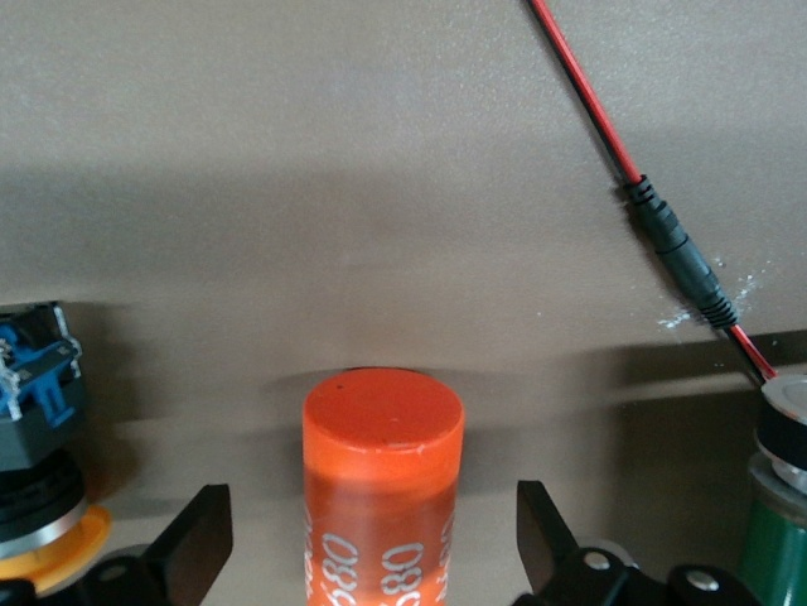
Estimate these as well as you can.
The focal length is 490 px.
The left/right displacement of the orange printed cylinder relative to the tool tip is 0.004 m to the right.
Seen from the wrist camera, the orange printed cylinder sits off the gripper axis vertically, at 0.021 m up.
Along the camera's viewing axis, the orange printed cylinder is 0.122 m out.
